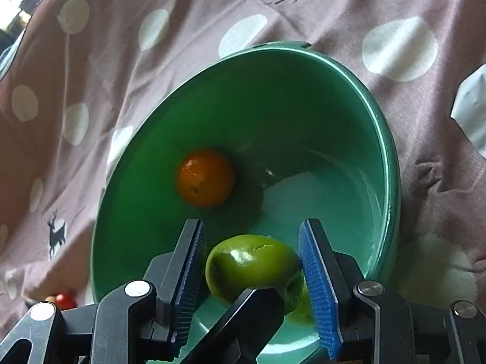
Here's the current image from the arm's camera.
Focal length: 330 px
What horizontal direction, left or right, takes the green bowl at pixel (305, 135) to the orange at pixel (205, 173) in this picture? Answer: Left
camera-relative depth of the orange at pixel (205, 173) versus the green fruit at pixel (243, 261): closer or farther? Answer: Farther
Is the orange at pixel (205, 173) too wide to grasp if the fingers open to 0.019 meters? Answer: Yep
Quick one: is the green bowl at pixel (305, 135) closer to the lens than the green fruit at pixel (243, 261), or farther? Answer: Farther
To reach the green fruit at pixel (243, 261), which vertical direction in the picture must the green bowl at pixel (305, 135) travel? Answer: Down
